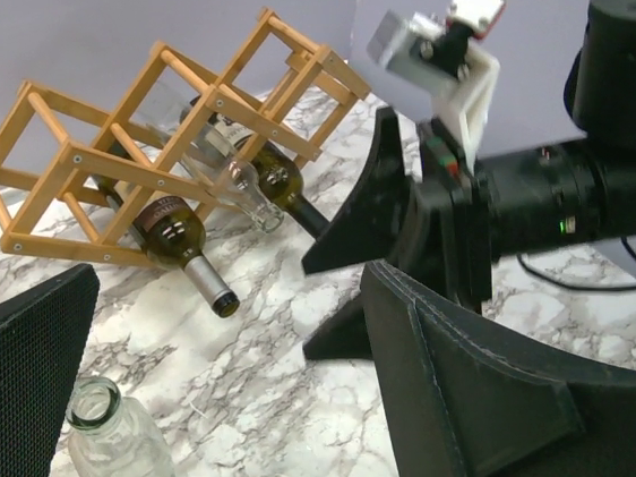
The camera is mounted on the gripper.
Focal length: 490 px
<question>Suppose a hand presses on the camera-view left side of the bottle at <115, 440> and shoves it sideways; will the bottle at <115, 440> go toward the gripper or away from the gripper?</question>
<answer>toward the gripper</answer>
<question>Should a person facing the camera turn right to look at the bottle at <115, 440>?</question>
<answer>yes</answer>
